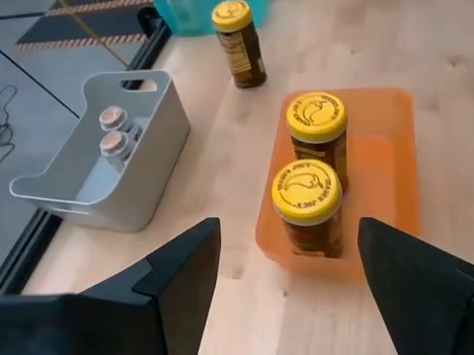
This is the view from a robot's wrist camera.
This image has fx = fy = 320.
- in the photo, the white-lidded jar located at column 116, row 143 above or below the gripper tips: Above
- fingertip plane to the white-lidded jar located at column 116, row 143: 27 cm
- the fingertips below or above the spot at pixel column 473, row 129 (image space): Below
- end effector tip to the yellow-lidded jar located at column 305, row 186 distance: 12 cm
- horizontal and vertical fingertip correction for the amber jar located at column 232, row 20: Left by 4 cm, up by 11 cm
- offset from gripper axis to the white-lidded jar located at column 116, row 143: Left by 18 cm, down by 3 cm
